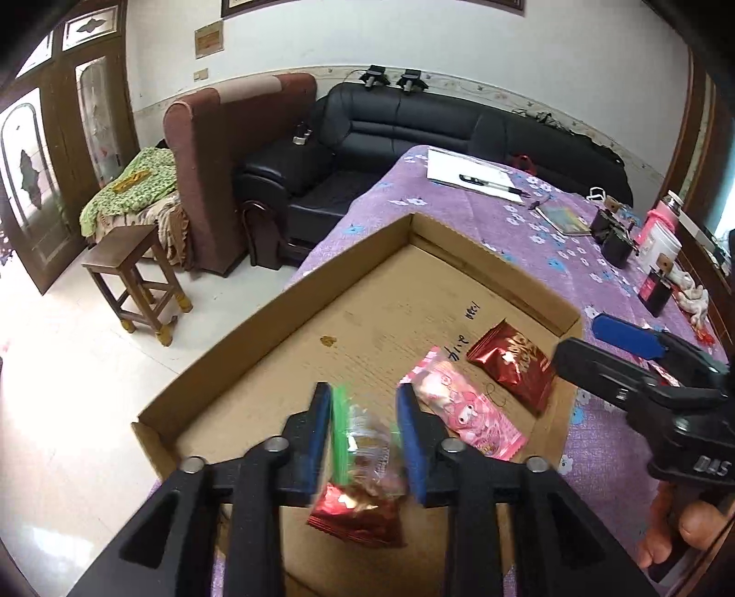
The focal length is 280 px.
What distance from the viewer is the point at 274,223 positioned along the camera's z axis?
1189 millimetres

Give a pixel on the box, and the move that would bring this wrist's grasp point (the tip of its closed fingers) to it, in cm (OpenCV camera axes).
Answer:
(275, 331), offset (-6.2, -2.5, 6.2)

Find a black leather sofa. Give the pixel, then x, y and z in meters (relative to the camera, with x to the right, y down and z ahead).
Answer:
(413, 123), at (0.250, -0.962, 1.151)

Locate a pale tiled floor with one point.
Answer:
(69,391)

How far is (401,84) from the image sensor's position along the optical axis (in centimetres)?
111.6

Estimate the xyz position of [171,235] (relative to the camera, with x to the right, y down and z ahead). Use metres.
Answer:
(-0.930, -0.393, 1.095)

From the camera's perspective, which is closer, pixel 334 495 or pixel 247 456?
pixel 247 456

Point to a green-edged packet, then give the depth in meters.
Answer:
[362,436], 0.125 meters

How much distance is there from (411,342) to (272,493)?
0.167 meters

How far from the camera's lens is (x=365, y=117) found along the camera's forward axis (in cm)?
119.3

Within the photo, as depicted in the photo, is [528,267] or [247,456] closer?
[247,456]

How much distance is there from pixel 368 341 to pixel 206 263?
53.74 inches

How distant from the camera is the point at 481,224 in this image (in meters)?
0.355

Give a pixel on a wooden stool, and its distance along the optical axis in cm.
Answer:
(133, 280), 79.5 cm

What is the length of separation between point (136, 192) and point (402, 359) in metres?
1.929

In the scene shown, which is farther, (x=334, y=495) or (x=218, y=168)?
(x=218, y=168)

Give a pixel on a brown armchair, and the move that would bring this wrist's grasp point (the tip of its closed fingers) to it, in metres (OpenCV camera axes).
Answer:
(220, 160), offset (-0.596, -0.687, 0.809)

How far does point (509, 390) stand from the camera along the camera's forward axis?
0.633 ft

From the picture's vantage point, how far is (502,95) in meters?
1.055

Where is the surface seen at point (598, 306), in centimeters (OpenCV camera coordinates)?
(30.3, -1.4, 27.0)

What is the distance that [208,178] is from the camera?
0.934 meters

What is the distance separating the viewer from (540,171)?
43.47 inches

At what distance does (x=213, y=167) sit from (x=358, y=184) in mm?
665
